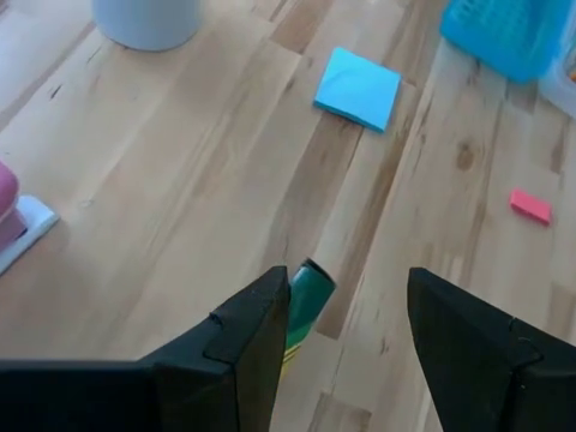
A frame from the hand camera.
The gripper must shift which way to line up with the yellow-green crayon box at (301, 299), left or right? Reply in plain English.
Horizontally, the yellow-green crayon box at (301, 299) is offset from the gripper to the left.
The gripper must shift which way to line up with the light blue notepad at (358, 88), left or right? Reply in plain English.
Horizontally, the light blue notepad at (358, 88) is offset from the gripper to the right.
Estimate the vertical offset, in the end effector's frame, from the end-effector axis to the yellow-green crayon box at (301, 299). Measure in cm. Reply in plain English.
In the tool frame, the up-or-down offset from the tool line to the yellow-green crayon box at (301, 299) is 7 centimetres down.
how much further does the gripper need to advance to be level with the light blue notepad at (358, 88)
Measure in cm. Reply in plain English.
Counting only the direction the gripper points, the light blue notepad at (358, 88) is ahead of the jaw tips by 32 centimetres.
